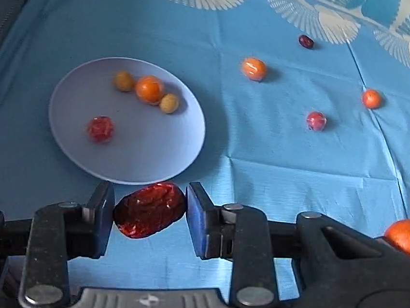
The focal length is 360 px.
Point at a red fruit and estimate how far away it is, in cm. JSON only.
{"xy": [314, 119], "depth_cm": 52.1}
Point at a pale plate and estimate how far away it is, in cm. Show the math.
Pixel: (157, 156)
Edges: (48, 113), (205, 129)
Span in pixels = sqrt((205 - 48)**2 + (129 - 113)**2) = 158 px
Physical span ~ 19.9 cm
Depth = focal length * physical span / span in pixels = 360 * 19.9 / 158 = 45.3 cm
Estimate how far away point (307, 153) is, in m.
0.499
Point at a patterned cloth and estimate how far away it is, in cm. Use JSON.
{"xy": [378, 167], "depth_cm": 50.7}
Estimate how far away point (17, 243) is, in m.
0.093
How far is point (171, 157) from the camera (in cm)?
43.9
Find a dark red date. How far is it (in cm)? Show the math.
Pixel: (148, 208)
Edges: (139, 189), (159, 231)
Span in pixels = sqrt((159 - 139)**2 + (231 - 189)**2) = 47 px
Physical span ~ 1.9 cm
Depth = focal length * physical span / span in pixels = 360 * 1.9 / 47 = 14.6 cm
